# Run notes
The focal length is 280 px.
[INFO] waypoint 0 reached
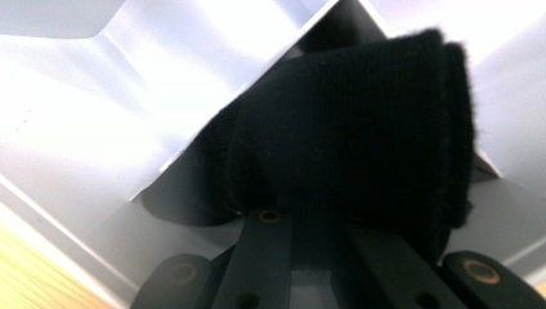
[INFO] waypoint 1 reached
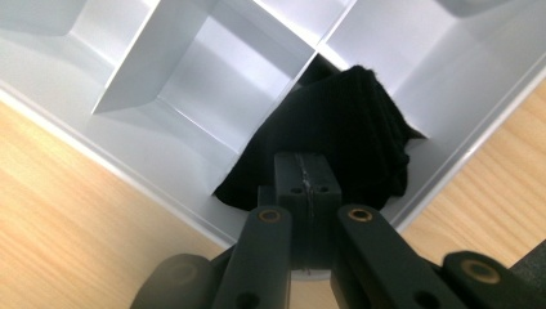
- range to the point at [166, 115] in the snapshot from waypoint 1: 16.2cm
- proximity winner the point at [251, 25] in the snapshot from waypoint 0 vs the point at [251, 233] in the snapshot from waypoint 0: the point at [251, 233] in the snapshot from waypoint 0
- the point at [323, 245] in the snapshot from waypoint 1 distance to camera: 8.3cm
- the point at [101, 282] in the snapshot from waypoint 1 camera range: 20.1cm
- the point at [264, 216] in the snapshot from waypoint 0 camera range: 7.4cm
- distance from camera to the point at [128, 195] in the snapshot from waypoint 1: 18.5cm
